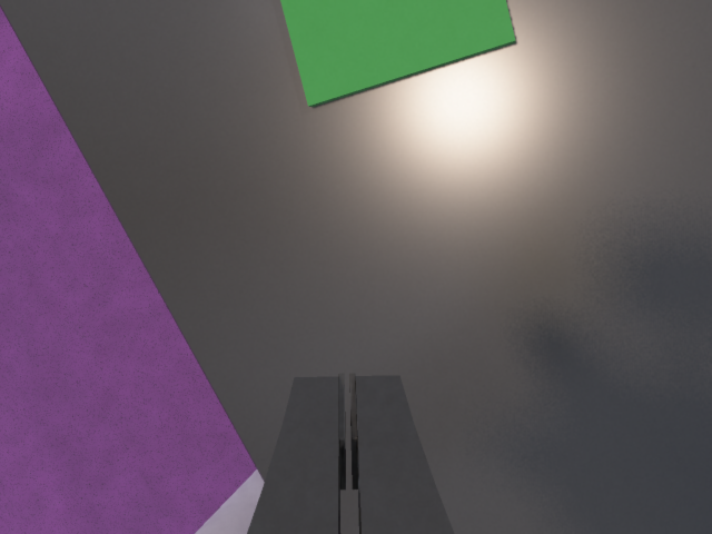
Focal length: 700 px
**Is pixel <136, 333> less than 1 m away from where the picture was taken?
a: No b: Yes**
a

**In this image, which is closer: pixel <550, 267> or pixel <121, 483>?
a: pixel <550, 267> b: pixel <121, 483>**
a

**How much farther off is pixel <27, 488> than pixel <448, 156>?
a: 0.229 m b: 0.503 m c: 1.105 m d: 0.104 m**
c

